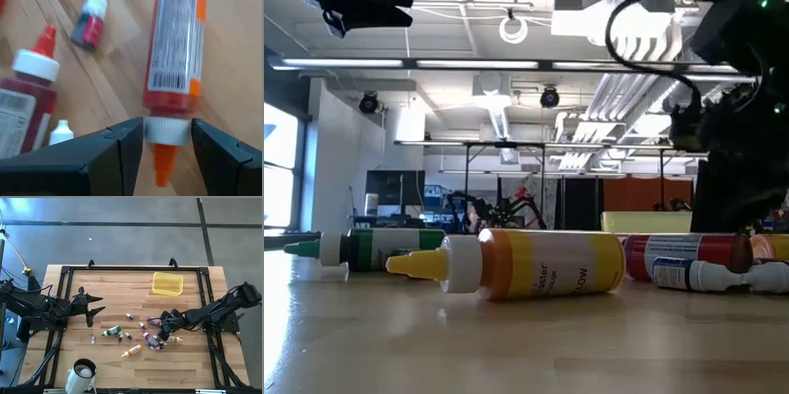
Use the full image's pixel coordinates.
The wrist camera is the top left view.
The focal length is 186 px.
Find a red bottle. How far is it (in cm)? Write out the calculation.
Location: (174, 47)
Endpoints: (144, 85), (200, 90)
Span in pixels = √((200 − 144)² + (90 − 85)²) = 56 px
Actual span ≈ 3.3 cm
Depth = focal length × actual span / span in pixels = 186 × 3.3 / 56 = 11.0 cm
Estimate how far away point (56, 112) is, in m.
0.145
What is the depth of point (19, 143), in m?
0.115
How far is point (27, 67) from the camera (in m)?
0.122
